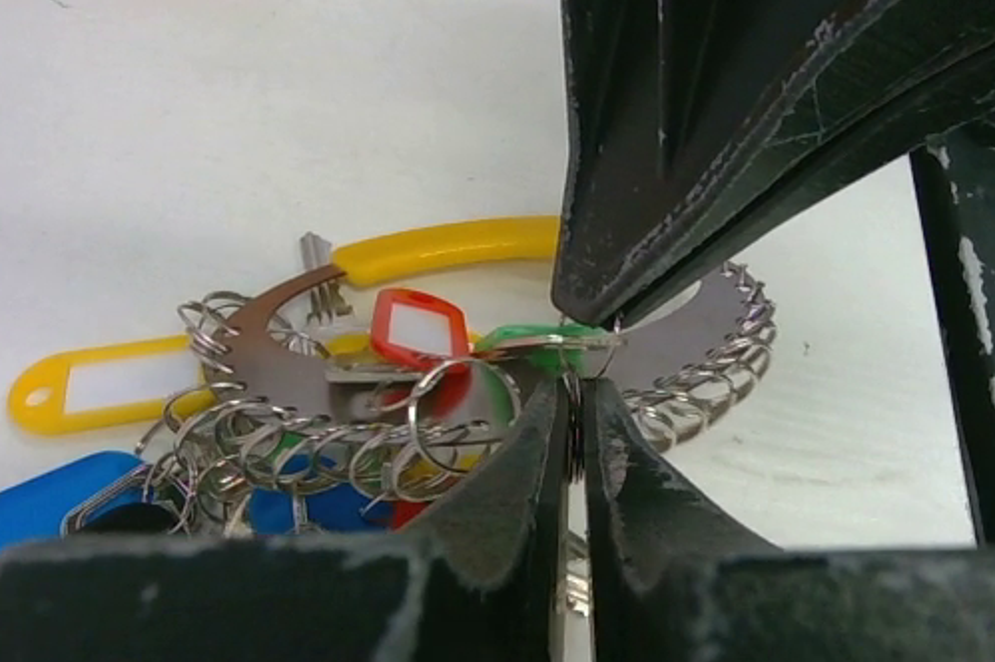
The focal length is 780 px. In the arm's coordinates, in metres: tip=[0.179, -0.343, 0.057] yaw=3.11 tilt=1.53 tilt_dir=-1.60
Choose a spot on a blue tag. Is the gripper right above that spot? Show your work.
Blue tag: pixel (24, 513)
Where the gripper would land: (576, 393)
Error right in the image ~ -0.111 m
Error up in the image ~ -0.014 m
Image right, in the arm's axes = (cos(yaw), sin(yaw)) = (cos(3.11), sin(3.11)) = (-1.000, 0.032)
Image up, in the arm's axes = (-sin(yaw), cos(yaw)) = (-0.032, -1.000)
Move = error right * image right + error up * image up = -0.111 * (-1.000, 0.032) + (-0.014) * (-0.032, -1.000) = (0.111, 0.010) m
Goal = tip + move = (0.179, -0.343) + (0.111, 0.010) = (0.290, -0.333) m
Distance to move = sqrt(0.111**2 + 0.010**2) = 0.111 m
Lined up (within 0.02 m)? 0.111 >= 0.02, so no
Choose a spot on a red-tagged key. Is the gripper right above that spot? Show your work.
Red-tagged key: pixel (419, 330)
Where the gripper would land: (576, 393)
Error right in the image ~ -0.033 m
Error up in the image ~ 0.023 m
Image right, in the arm's axes = (cos(yaw), sin(yaw)) = (cos(3.11), sin(3.11)) = (-1.000, 0.032)
Image up, in the arm's axes = (-sin(yaw), cos(yaw)) = (-0.032, -1.000)
Move = error right * image right + error up * image up = -0.033 * (-1.000, 0.032) + 0.023 * (-0.032, -1.000) = (0.032, -0.024) m
Goal = tip + move = (0.179, -0.343) + (0.032, -0.024) = (0.211, -0.367) m
Distance to move = sqrt(0.032**2 + (-0.024)**2) = 0.040 m
Lined up (within 0.02 m)? 0.040 >= 0.02, so no
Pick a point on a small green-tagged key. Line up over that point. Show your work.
Small green-tagged key: pixel (551, 345)
Where the gripper would land: (576, 393)
Error right in the image ~ -0.004 m
Error up in the image ~ 0.014 m
Image right, in the arm's axes = (cos(yaw), sin(yaw)) = (cos(3.11), sin(3.11)) = (-1.000, 0.032)
Image up, in the arm's axes = (-sin(yaw), cos(yaw)) = (-0.032, -1.000)
Move = error right * image right + error up * image up = -0.004 * (-1.000, 0.032) + 0.014 * (-0.032, -1.000) = (0.004, -0.014) m
Goal = tip + move = (0.179, -0.343) + (0.004, -0.014) = (0.183, -0.357) m
Distance to move = sqrt(0.004**2 + (-0.014)**2) = 0.015 m
Lined up to begin with (within 0.02 m)? 0.015 < 0.02, so yes
